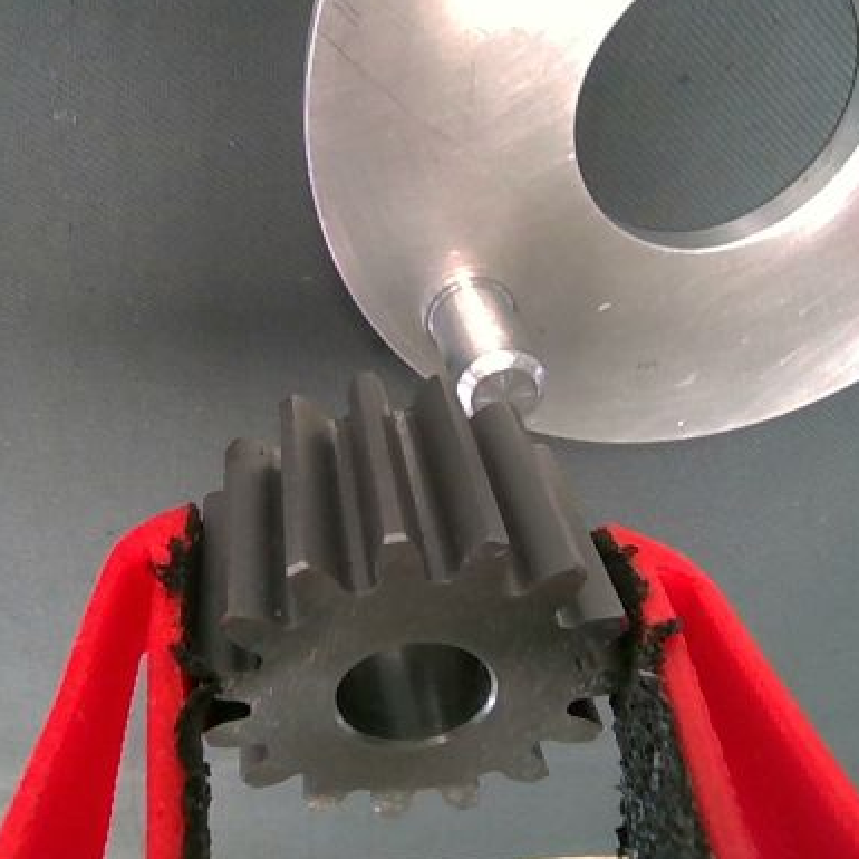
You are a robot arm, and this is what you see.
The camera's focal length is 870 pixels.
Q: Can I get the width of the gear at (411, 619) in centimetres? Digits only.
A: 3.9
